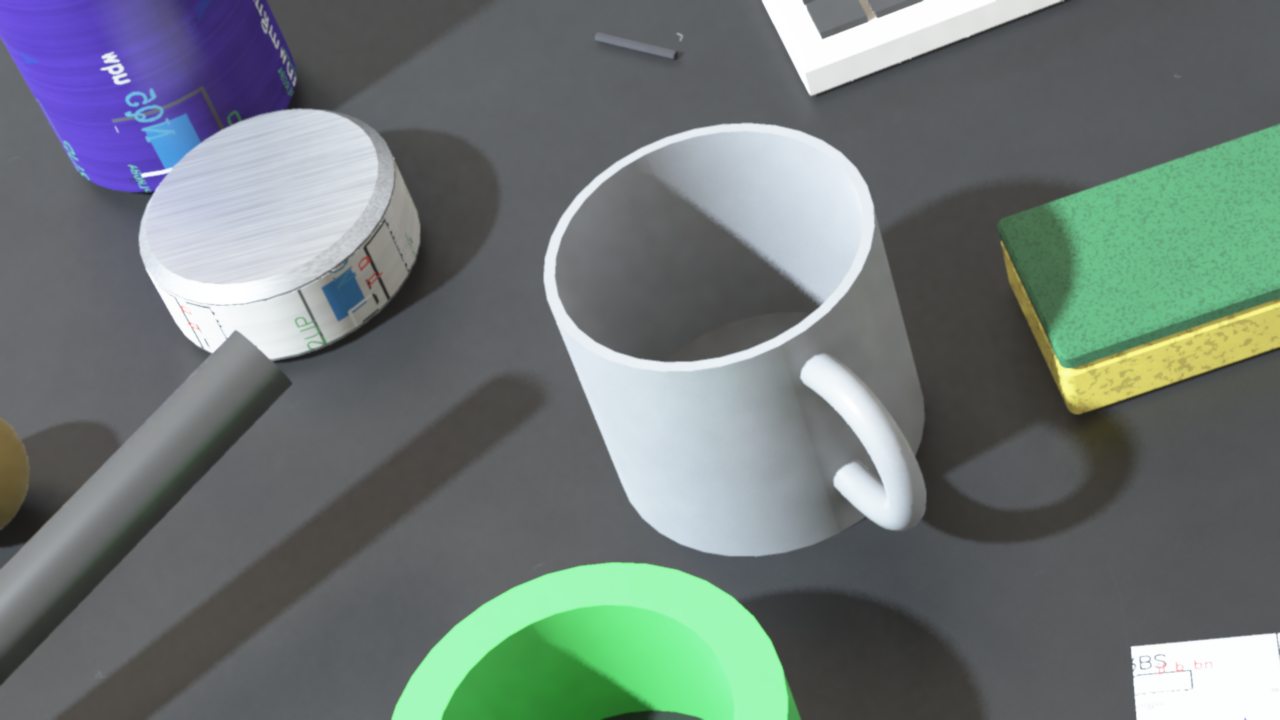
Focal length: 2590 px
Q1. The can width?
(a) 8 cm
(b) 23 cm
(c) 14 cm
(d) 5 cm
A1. a

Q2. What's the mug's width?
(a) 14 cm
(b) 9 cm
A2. b

